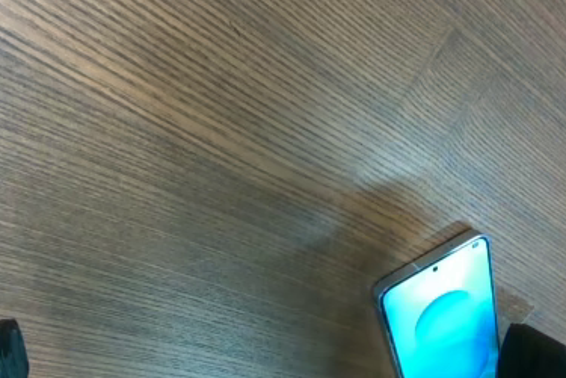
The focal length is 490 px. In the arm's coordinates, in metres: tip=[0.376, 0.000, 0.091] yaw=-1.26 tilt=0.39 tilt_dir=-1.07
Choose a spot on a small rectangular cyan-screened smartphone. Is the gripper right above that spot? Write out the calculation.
Small rectangular cyan-screened smartphone: at (435, 295)
Spot straight below the gripper: (163, 165)
Offset right in the image ≈ 0.138 m
Offset up in the image ≈ -0.093 m
Image right, in the arm's axes = (cos(yaw), sin(yaw)) = (cos(-1.26), sin(-1.26)) = (0.306, -0.952)
Image up, in the arm's axes = (-sin(yaw), cos(yaw)) = (0.952, 0.306)
Move = offset right × image right + offset up × image up = 0.138 × (0.306, -0.952) + (-0.093) × (0.952, 0.306) = (-0.046, -0.160) m
New position = tip + move = (0.376, 0.000) + (-0.046, -0.160) = (0.330, -0.160) m
Distance to move = √((-0.046)² + (-0.160)²) = 0.166 m
Lined up (within 0.02 m)? 0.166 ≥ 0.02, so no
